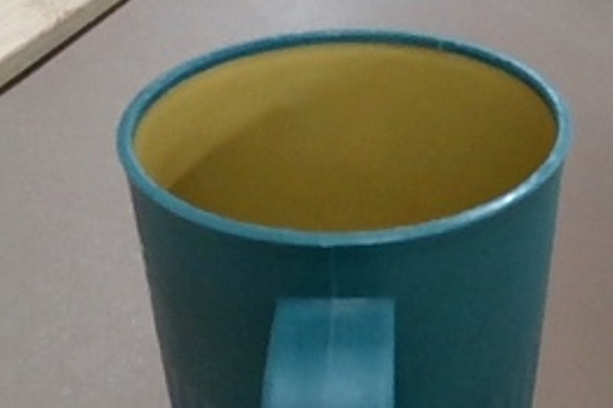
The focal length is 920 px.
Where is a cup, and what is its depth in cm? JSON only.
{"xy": [345, 192], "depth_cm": 19.9}
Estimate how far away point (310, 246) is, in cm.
12.5
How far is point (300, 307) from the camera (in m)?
0.126
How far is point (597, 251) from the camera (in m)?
0.460
